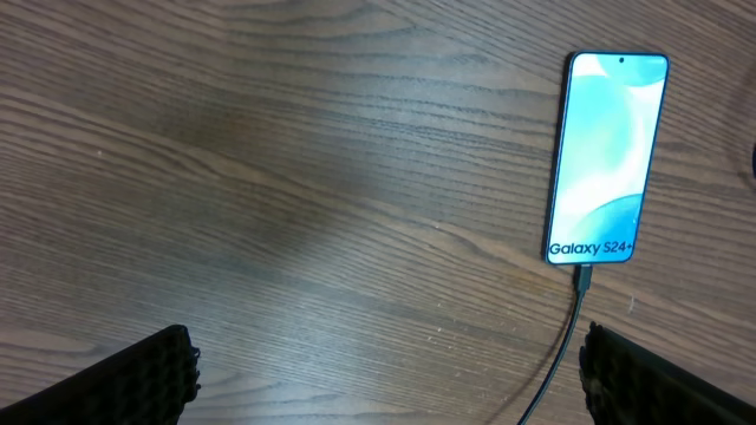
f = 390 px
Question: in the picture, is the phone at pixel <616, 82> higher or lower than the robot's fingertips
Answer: In the picture, the phone at pixel <616, 82> appears higher than the robot's fingertips.

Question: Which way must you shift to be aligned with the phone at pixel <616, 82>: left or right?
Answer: I'd say right.

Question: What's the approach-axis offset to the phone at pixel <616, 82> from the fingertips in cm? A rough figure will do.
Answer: That'd be 21 cm.

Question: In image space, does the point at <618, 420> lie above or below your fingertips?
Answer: The point at <618, 420> appears below the fingertips in the 2D image.

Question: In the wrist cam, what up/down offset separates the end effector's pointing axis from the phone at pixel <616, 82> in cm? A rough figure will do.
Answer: Should be 4 cm up.

